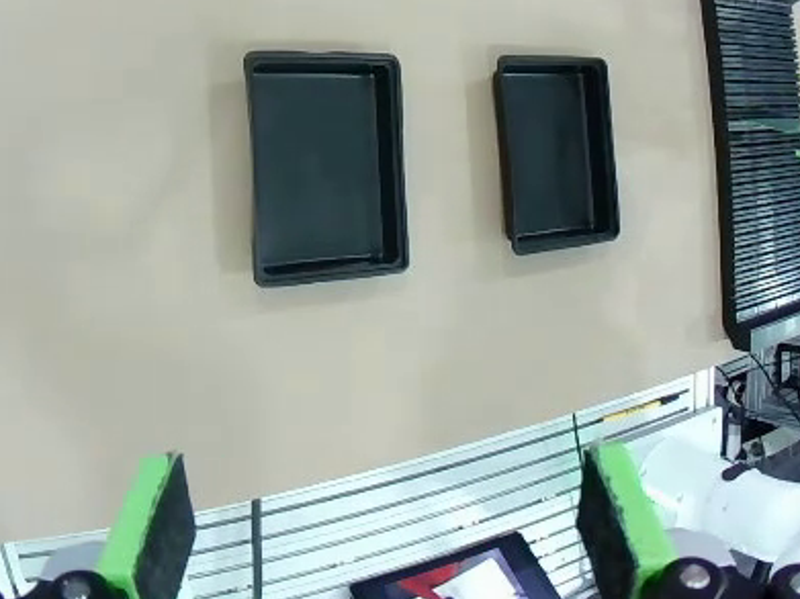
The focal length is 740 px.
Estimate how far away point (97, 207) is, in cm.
55.5
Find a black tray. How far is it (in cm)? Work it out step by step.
Position in the image: (324, 107)
Opposite edges: (322, 53), (331, 278)
Size in the image = √((331 - 322)² + (278 - 53)²) = 225 px
Physical size ≈ 18.9 cm
Depth = focal length × physical size / size in the image = 740 × 18.9 / 225 = 62.2 cm
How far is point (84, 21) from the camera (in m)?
0.54
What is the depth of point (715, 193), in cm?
84.9
